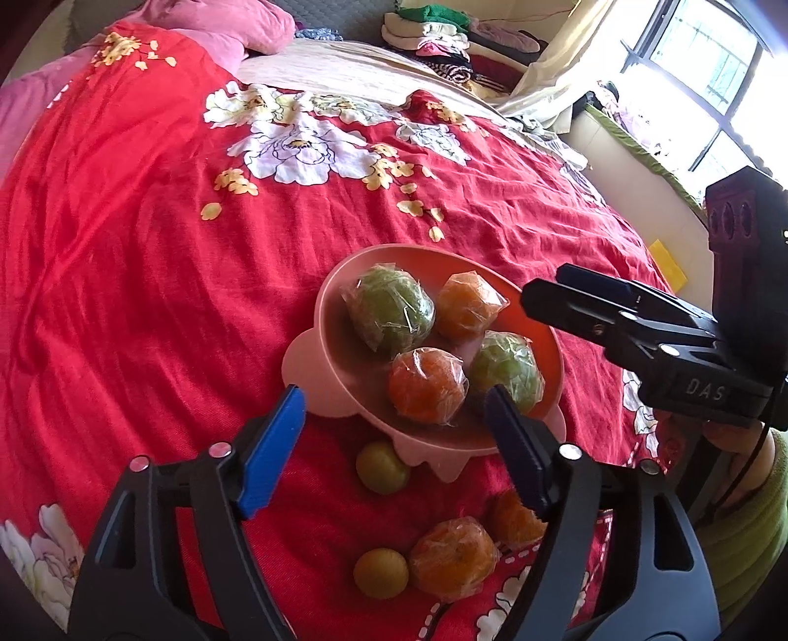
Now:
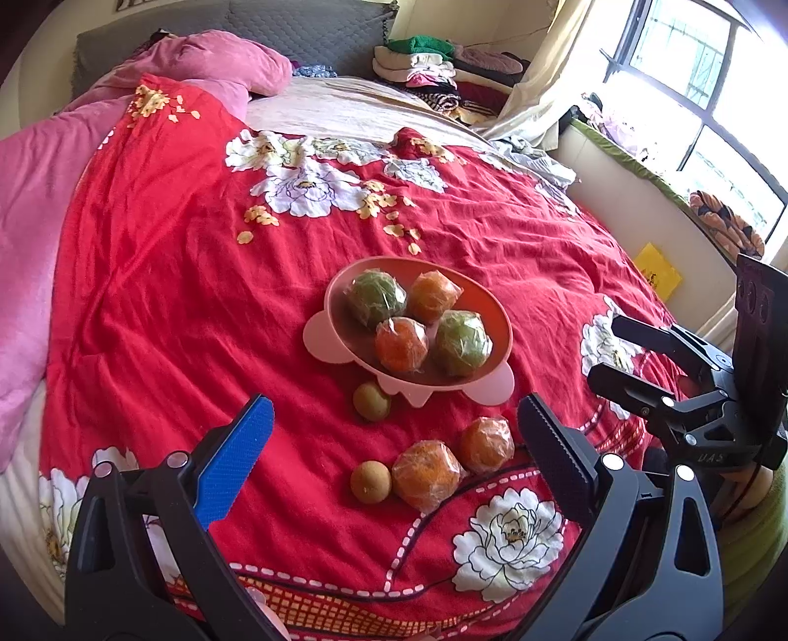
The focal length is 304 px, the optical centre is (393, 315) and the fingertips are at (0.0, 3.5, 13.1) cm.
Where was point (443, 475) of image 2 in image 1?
[478, 569]
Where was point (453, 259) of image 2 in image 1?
[484, 251]
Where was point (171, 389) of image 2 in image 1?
[106, 440]
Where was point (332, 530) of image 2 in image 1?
[334, 635]
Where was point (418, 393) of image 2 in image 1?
[450, 461]
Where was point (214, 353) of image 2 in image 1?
[159, 388]
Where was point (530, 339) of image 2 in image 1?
[577, 367]
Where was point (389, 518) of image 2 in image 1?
[405, 613]
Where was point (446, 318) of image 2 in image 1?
[489, 346]
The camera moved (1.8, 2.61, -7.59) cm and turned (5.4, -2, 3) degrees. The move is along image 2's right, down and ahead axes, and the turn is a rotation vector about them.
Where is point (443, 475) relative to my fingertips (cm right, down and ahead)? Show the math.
Match in image 1: (478, 569)
Lens distortion: too large to triangulate
Depth by eye ≈ 16.1 cm
Right of the camera ≈ 3.0 cm
Down from the camera ≈ 9.5 cm
Offset = (right, down, depth) - fingertips = (3.0, 9.5, 16.1) - (0.0, 3.5, 13.1) = (3.0, 6.0, 3.0) cm
Between the fingers? no
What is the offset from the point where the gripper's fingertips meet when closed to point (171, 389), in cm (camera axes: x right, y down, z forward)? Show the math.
Match in image 1: (106, 440)
Lens distortion: too large to triangulate
Depth by eye ≈ 15.9 cm
Right of the camera ≈ -14.8 cm
Down from the camera ≈ 5.0 cm
Offset = (right, down, depth) - fingertips = (-14.8, 5.0, 15.9) - (0.0, 3.5, 13.1) = (-14.8, 1.5, 2.8) cm
Between the fingers? no
